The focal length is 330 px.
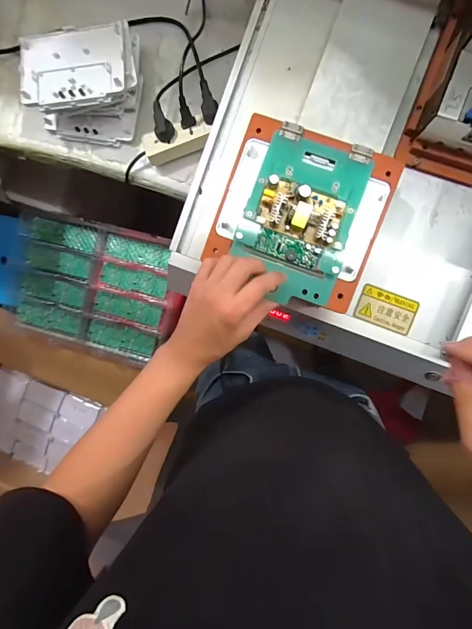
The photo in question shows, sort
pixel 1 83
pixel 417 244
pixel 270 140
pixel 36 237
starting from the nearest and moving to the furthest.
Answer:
1. pixel 270 140
2. pixel 417 244
3. pixel 1 83
4. pixel 36 237

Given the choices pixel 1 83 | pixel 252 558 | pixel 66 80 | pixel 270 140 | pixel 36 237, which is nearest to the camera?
pixel 252 558

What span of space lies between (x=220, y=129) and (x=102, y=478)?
0.477 meters

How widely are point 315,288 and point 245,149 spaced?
0.648 ft

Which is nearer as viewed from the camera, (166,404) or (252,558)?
(252,558)

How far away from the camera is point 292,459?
0.339 metres

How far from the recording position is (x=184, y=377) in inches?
15.00

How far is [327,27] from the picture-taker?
455mm

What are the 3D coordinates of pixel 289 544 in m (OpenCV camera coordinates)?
(0.050, 0.212, 0.304)

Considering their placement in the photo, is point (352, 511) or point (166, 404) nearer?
point (352, 511)

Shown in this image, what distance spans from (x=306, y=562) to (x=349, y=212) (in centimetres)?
37.1

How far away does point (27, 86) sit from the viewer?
1.894ft

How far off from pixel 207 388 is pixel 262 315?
258mm

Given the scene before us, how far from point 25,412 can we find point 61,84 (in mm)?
1141

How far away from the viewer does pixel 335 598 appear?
11.24 inches

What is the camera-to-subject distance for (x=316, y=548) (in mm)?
304

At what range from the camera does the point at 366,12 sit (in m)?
0.433

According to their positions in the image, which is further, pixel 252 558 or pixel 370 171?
pixel 370 171

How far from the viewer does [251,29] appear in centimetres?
47.2

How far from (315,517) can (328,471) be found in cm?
4.3

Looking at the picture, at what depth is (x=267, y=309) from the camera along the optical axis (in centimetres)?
40.7

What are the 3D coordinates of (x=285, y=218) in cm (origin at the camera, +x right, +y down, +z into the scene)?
(6.2, -11.9, 41.0)

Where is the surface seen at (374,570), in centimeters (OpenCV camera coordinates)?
(12.4, 22.9, 29.5)
